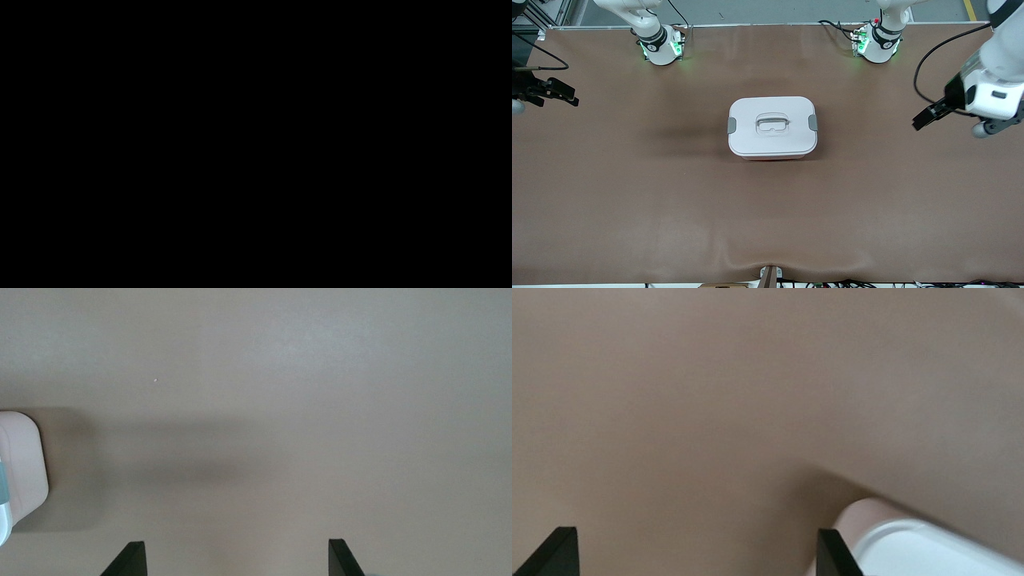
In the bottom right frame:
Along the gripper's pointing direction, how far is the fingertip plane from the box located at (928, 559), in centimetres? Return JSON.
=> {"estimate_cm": 30.2}
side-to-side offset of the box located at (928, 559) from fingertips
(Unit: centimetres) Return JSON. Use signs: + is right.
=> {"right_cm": 25.4}
